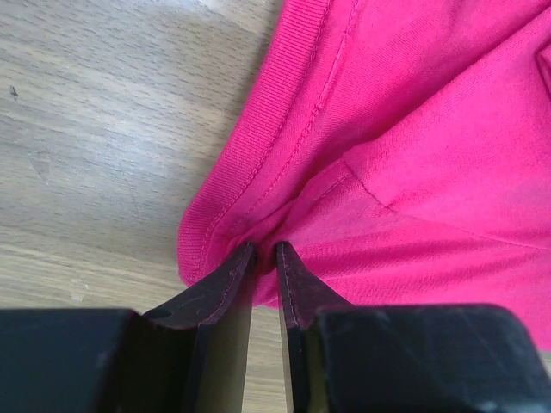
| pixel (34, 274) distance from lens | 144 millimetres. |
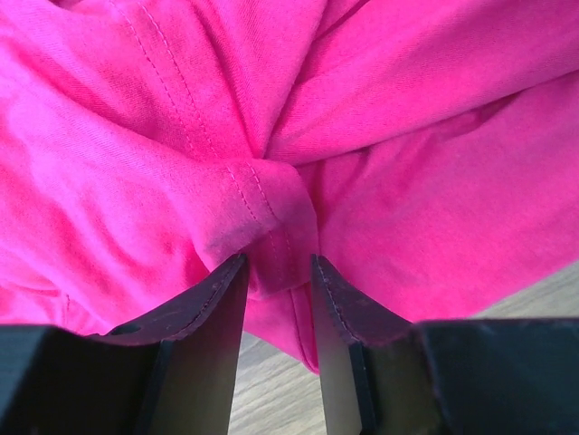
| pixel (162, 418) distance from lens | 62 millimetres. |
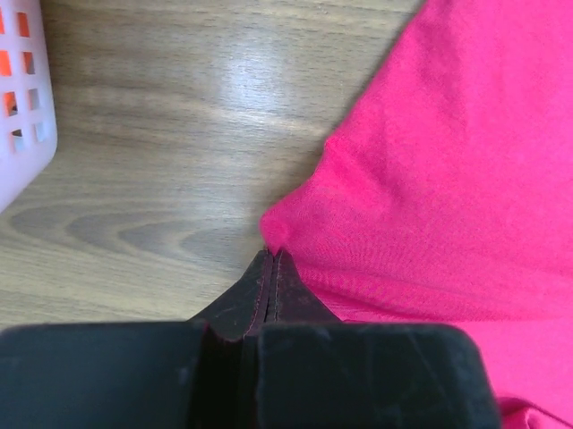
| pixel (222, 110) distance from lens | 130 millimetres. |
